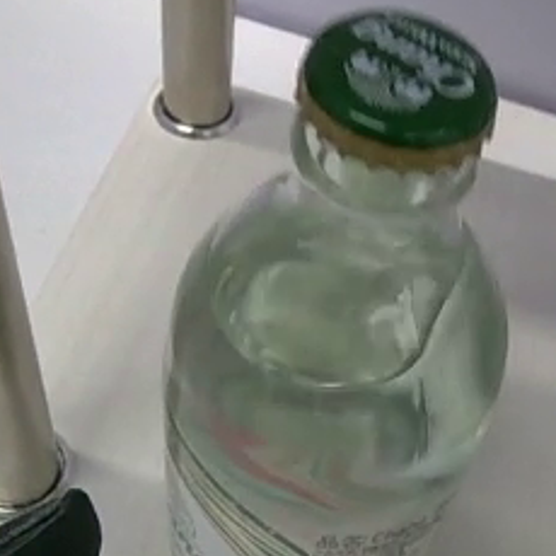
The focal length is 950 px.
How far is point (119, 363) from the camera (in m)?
0.287
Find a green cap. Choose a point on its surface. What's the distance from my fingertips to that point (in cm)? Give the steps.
Where the fingertips would meet: pixel (362, 524), depth ≈ 14.9 cm
Green cap: pixel (395, 85), depth ≈ 12.4 cm
Ahead = object depth - fingertip depth = 12.4 - 14.9 = -2.5 cm
Right of the fingertips ≈ 0.5 cm
Down from the fingertips ≈ -6.1 cm
Straight-line distance = √(ahead² + right² + down²) = √((-2.5)² + 0.5² + (-6.1)²) = 6.6 cm
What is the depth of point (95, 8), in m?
0.460
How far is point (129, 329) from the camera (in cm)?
29.4
